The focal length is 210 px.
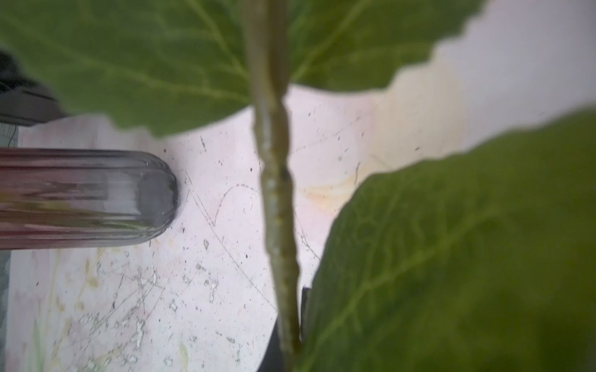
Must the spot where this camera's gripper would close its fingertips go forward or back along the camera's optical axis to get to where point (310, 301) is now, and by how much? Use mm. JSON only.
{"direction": "back", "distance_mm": 23}

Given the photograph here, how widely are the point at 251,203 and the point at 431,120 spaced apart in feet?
0.564

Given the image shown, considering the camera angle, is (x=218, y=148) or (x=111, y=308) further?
(x=111, y=308)

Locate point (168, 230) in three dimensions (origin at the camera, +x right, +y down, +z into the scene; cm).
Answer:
(-16.2, 5.8, 26.7)

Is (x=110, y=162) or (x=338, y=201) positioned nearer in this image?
(x=338, y=201)

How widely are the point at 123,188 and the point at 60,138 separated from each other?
350 mm

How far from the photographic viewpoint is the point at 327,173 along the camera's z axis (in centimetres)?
18.6

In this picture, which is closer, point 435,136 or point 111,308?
point 435,136

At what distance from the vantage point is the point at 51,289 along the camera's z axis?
381 millimetres

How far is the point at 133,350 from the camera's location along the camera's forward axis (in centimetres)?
28.0

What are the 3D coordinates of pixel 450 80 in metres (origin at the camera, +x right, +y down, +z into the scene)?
(0.113, -0.069, 0.152)

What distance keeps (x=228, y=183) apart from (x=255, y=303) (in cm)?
12.0

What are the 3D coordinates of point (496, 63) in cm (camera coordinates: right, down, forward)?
(13.8, -7.5, 14.2)

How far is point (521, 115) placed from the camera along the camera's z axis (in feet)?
0.442

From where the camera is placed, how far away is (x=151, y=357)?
265 mm

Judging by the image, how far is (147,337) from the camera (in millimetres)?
271

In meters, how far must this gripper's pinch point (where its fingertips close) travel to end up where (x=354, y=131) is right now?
0.133

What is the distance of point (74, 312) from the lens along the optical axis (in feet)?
1.131

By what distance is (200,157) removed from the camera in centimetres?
25.0

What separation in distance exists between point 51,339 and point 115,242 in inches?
13.93

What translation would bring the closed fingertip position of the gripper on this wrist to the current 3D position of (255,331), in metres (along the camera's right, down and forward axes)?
(-0.040, 0.089, 0.112)

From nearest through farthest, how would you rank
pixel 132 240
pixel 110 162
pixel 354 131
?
pixel 354 131
pixel 110 162
pixel 132 240

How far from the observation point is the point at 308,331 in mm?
69

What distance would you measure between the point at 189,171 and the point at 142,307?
18.6 cm

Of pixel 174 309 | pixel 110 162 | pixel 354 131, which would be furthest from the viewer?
pixel 174 309

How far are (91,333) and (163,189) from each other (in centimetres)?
27.9

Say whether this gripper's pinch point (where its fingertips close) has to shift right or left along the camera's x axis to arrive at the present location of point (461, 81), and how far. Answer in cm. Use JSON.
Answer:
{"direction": "right", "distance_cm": 11.9}
